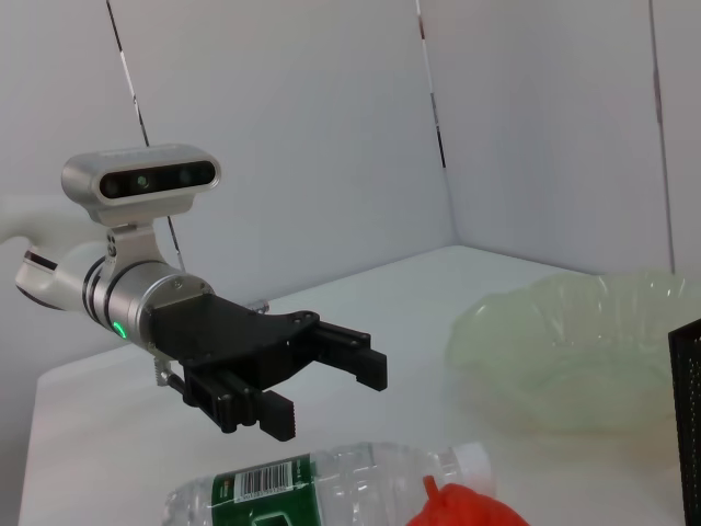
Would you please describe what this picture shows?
A robot arm with a black gripper and a mounted camera reaches over a white table holding a plastic bottle, a red object, a pale green translucent bowl and a black mesh item.
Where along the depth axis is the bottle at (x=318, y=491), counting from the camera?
35.2 cm
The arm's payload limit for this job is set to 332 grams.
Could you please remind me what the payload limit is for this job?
The payload limit for this job is 332 grams.
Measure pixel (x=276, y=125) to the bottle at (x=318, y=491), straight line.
62.8 cm
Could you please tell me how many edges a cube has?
Twelve edges.
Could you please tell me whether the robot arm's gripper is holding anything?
No, the gripper's jaws are open and empty.
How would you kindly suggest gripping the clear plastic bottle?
Gently around its middle, without crushing it.
